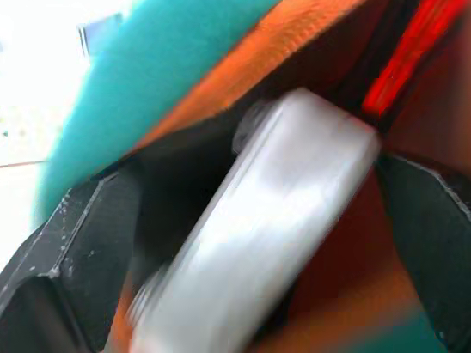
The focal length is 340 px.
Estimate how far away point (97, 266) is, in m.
0.068
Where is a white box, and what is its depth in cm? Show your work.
Position in the image: (278, 216)
Endpoints: (205, 209), (298, 272)
Size in pixels = sqrt((298 - 205)^2 + (272 - 209)^2) = 112 px
Physical size: about 2.9 cm
Depth = focal length * physical size / size in pixels = 340 * 2.9 / 112 = 8.8 cm
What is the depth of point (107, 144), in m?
0.076
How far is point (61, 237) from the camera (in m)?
0.061
